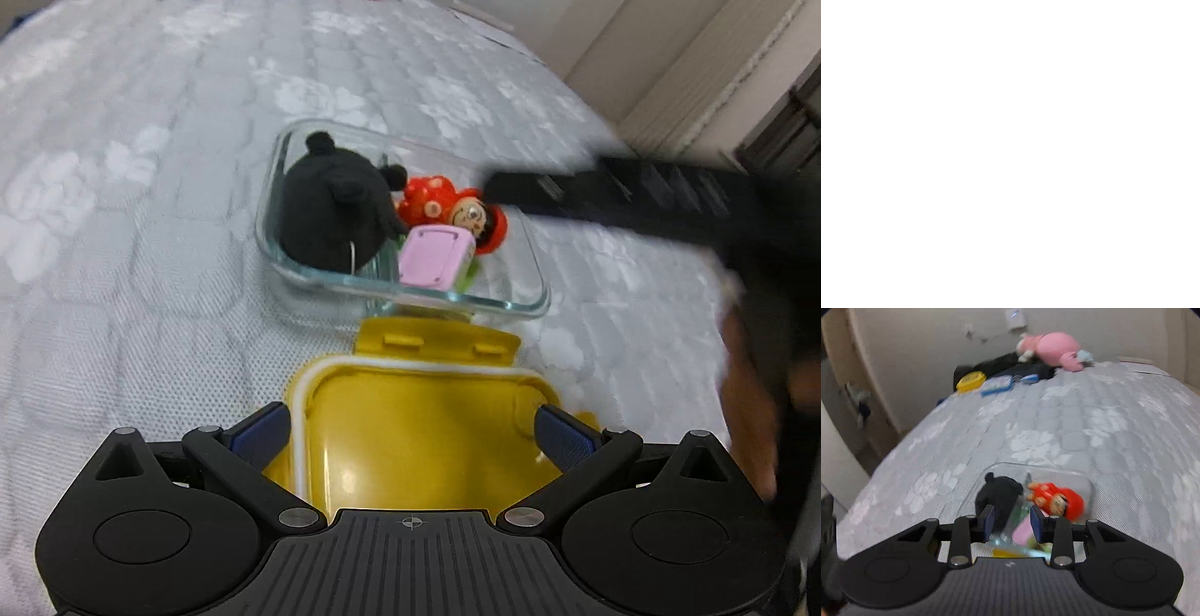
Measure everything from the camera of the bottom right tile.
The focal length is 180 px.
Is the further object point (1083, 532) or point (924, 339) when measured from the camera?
point (924, 339)

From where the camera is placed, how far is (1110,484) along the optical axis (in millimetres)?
281

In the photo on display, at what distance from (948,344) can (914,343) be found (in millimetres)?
391

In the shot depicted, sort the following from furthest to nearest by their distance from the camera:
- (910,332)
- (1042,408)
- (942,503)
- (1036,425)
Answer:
(910,332), (1042,408), (1036,425), (942,503)

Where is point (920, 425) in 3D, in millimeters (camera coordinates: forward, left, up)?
(696, 399, 190)

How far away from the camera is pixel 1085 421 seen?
1.423ft

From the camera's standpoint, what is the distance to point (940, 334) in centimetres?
108.9

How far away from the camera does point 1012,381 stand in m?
0.745

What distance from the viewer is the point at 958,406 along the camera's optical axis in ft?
2.399

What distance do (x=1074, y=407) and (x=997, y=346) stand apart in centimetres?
99.8

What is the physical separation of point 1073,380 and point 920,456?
69.4 cm

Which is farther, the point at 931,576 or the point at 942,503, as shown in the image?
the point at 942,503

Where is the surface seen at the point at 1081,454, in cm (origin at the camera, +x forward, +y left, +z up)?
(35.2, -14.9, 3.0)

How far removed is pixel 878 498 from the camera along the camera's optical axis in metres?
0.405

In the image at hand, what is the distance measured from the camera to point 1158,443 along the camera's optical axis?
31.1 cm

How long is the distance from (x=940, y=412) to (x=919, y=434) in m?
0.174

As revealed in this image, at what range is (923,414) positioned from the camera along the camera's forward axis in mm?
1755

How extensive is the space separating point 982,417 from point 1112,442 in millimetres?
418

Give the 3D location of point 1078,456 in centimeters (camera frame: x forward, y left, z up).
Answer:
(35.0, -14.1, 2.5)

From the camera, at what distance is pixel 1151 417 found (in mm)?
384

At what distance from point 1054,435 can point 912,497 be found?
37.8 cm

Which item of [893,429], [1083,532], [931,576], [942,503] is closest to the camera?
[931,576]

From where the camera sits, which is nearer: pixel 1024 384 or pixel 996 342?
pixel 1024 384
